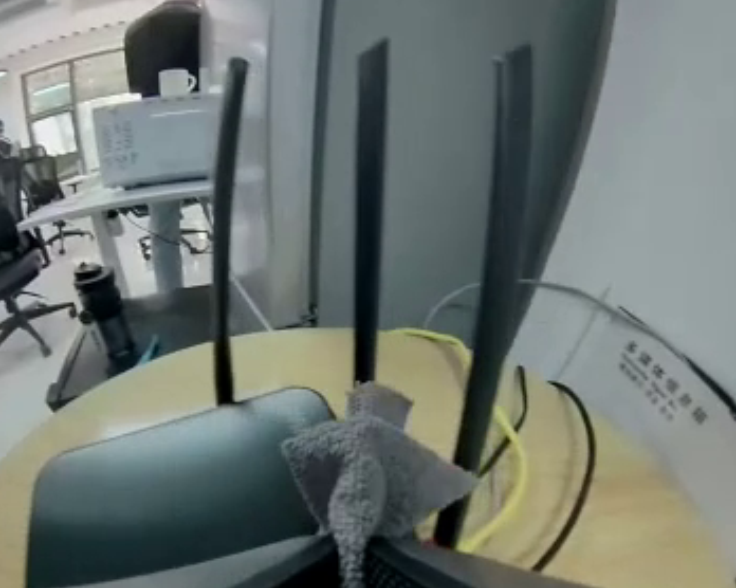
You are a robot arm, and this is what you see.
the flat black router at 170,472 distance from lens (centimeters) = 12
the point at 265,419 depth (from camera) (centimeters) = 16
the point at 216,424 camera distance (centimeters) = 15
the flat black router at 170,472 / the small grey fuzzy cloth at 360,472 distance (centimeters) = 10
range to the point at 415,466 (centimeters) = 10
excess range of the point at 529,265 relative to the point at 316,123 (centimeters) = 28
the small grey fuzzy cloth at 360,472 camera depth (centimeters) = 9
sensor-to-point at 111,182 distance (centimeters) = 82
